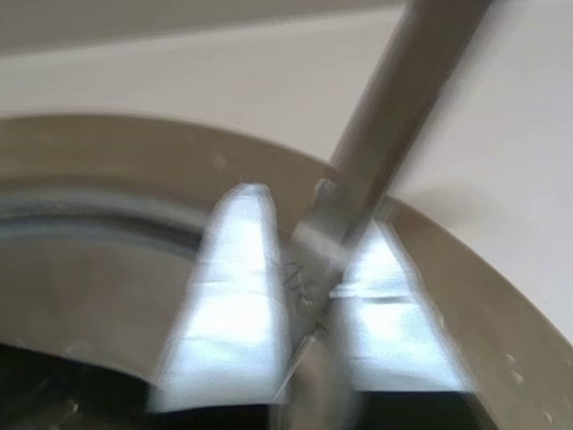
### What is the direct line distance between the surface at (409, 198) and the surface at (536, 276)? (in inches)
1.8

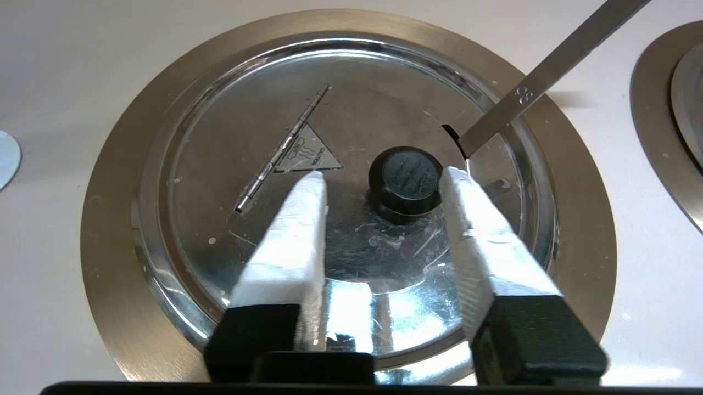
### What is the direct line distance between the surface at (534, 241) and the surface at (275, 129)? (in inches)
6.8

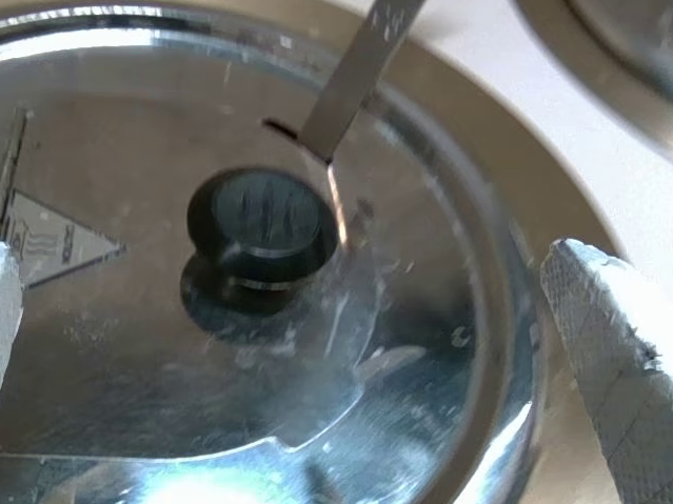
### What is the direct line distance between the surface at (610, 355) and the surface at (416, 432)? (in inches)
3.6

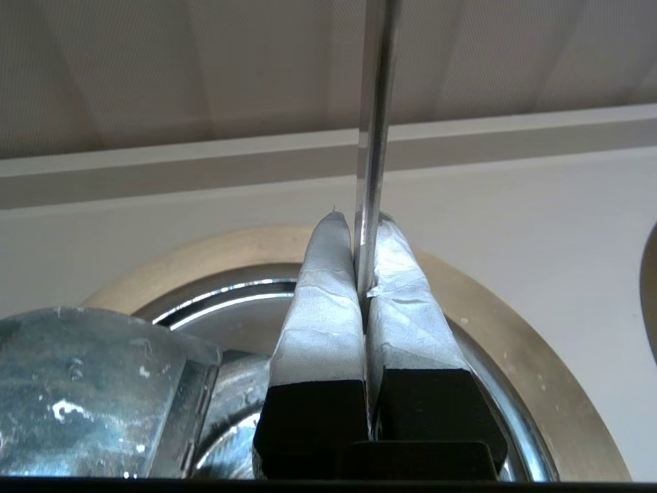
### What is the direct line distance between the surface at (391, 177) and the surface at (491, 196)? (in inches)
2.8

